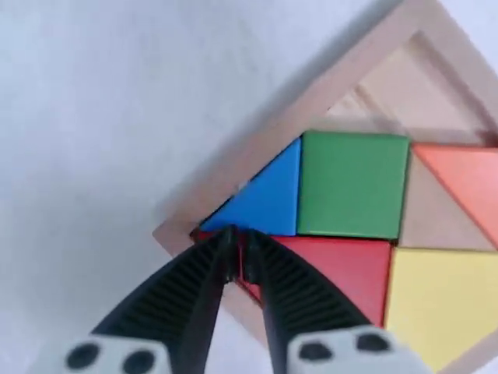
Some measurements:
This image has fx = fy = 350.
**Question:** Suppose a tracker confused the two and placed the blue triangle at [265, 206] at the green square's location. In the image, is its error toward the left or right?
1) right
2) left
**Answer:** 1

**Question:** Would the horizontal pixel coordinate of the centre be smaller than that of the green square?
1) yes
2) no
**Answer:** 1

**Question:** Shifting my gaze from the red triangle at [465, 171] to the blue triangle at [265, 206] in this shot, do my eyes move right or left?
1) left
2) right
**Answer:** 1

